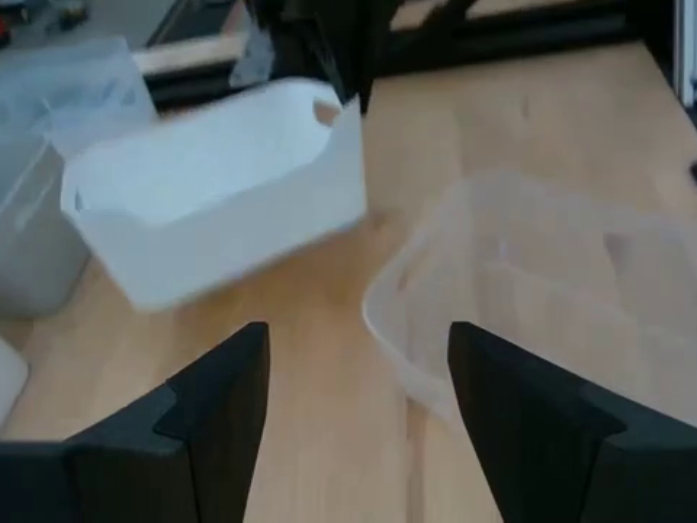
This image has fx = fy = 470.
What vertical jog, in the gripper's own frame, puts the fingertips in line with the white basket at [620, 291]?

0.067 meters down.

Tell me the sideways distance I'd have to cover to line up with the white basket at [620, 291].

0.194 meters to the right.

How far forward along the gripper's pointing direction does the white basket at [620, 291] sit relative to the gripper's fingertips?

0.193 meters.

